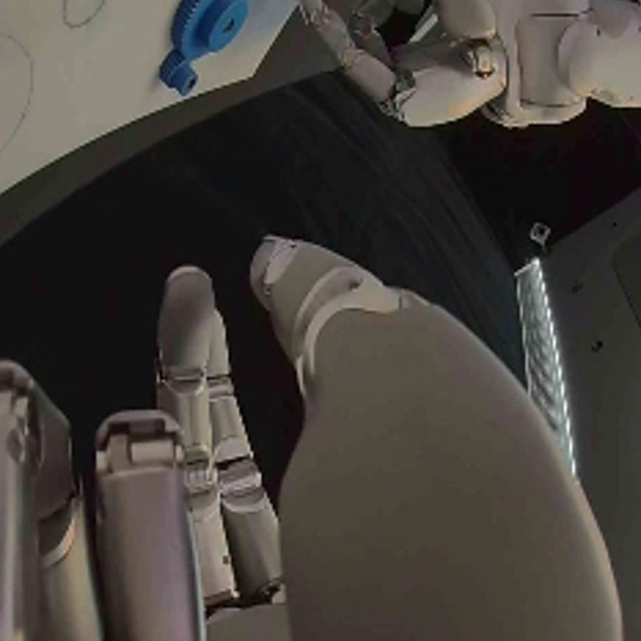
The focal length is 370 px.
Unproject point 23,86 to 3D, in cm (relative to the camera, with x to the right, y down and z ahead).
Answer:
(-13.5, -9.2, 12.8)

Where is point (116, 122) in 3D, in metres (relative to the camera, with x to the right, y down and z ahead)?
(-0.139, -0.115, 0.224)

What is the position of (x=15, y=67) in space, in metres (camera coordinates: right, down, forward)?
(-0.129, -0.094, 0.116)

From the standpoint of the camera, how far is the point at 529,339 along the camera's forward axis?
8.024ft

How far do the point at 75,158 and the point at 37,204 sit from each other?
40 millimetres

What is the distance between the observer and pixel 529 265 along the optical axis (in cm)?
282.1

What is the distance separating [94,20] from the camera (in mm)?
142

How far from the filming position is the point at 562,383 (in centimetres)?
205.5

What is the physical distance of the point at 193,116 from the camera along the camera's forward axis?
361 mm

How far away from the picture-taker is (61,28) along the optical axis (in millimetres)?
127

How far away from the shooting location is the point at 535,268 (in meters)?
2.77

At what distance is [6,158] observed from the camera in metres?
0.15

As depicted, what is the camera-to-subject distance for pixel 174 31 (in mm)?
201
